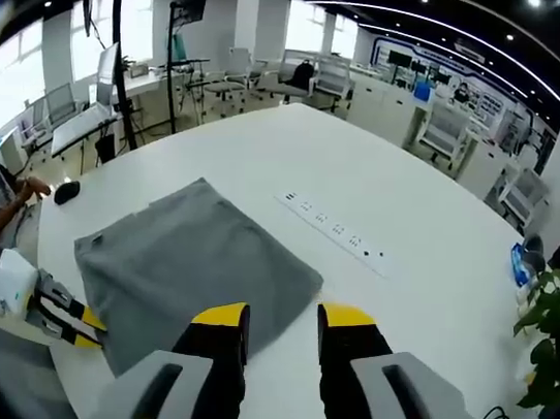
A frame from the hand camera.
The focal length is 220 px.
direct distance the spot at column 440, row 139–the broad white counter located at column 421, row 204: 204.3 cm
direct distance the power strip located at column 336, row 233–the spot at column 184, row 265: 28.6 cm
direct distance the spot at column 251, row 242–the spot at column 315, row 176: 26.0 cm
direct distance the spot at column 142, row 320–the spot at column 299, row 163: 52.1 cm
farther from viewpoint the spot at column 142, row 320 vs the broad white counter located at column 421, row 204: The broad white counter located at column 421, row 204
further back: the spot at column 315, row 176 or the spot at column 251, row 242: The spot at column 315, row 176
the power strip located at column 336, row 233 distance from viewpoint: 41.5 cm
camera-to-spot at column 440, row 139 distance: 182.8 cm
